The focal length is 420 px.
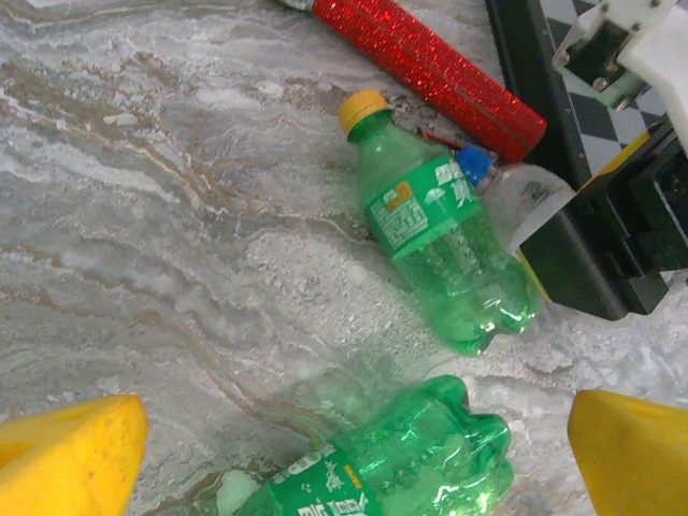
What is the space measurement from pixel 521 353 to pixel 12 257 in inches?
11.28

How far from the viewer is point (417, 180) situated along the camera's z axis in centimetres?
21.5

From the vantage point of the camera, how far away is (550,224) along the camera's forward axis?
0.632ft

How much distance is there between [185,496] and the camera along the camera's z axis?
18.4 cm

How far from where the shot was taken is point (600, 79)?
0.180 metres

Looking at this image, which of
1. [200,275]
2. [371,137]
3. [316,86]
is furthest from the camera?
[316,86]

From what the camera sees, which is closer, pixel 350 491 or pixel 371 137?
pixel 350 491

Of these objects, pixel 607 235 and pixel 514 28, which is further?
pixel 514 28

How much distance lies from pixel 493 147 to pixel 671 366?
0.214m

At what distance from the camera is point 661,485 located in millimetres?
66

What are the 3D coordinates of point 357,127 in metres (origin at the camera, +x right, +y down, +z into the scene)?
(0.005, -0.076, 0.244)

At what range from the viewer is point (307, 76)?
0.954 ft

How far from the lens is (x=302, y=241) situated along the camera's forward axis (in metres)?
0.246

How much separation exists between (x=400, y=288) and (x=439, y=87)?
0.147 m

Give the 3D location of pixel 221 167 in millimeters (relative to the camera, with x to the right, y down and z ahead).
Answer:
(-74, -53, 245)

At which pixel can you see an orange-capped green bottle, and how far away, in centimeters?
[441,230], 21.3 centimeters

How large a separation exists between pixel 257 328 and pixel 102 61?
179 mm

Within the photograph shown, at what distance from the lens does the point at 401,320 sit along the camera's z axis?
25.1cm
